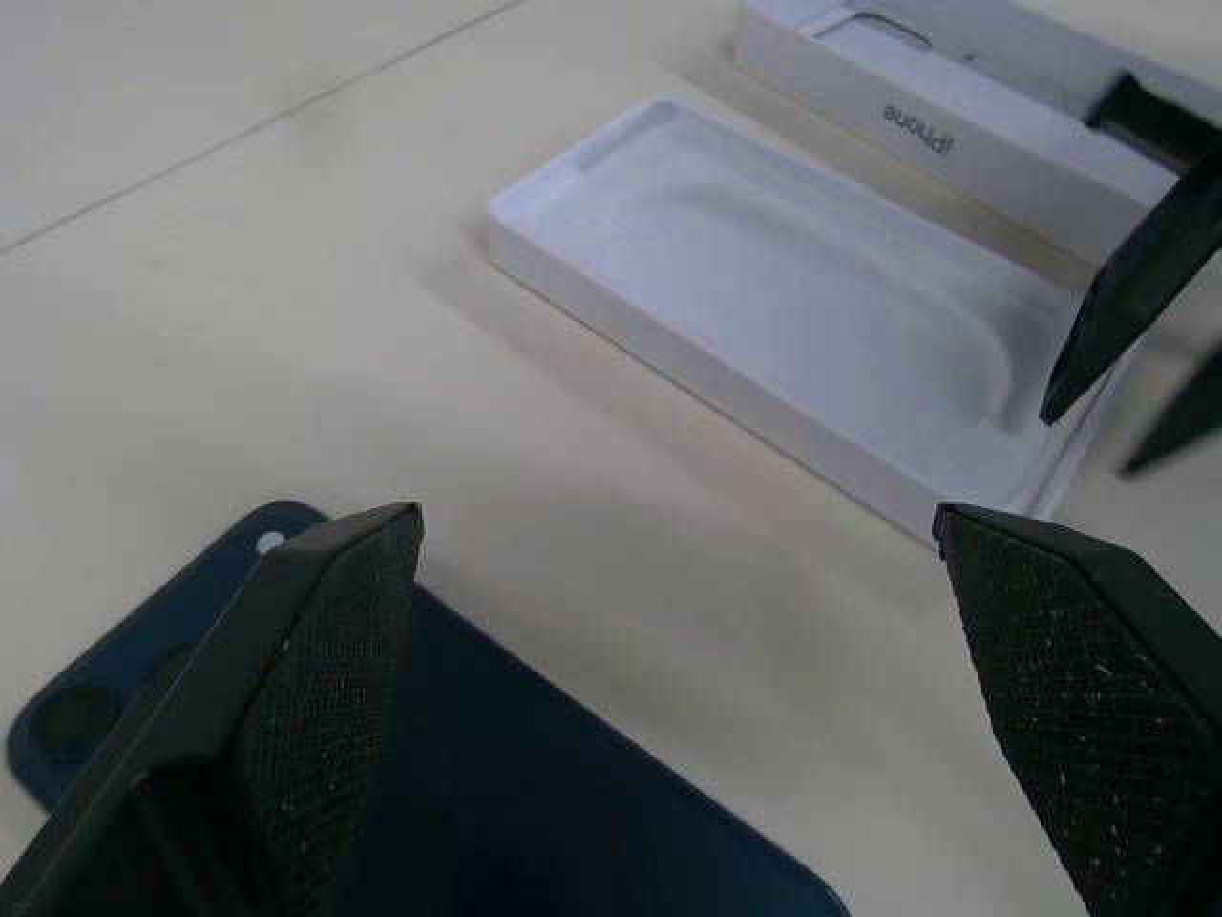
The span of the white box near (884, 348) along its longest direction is 17.5 centimetres.
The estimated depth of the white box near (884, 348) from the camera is 22.3 centimetres.
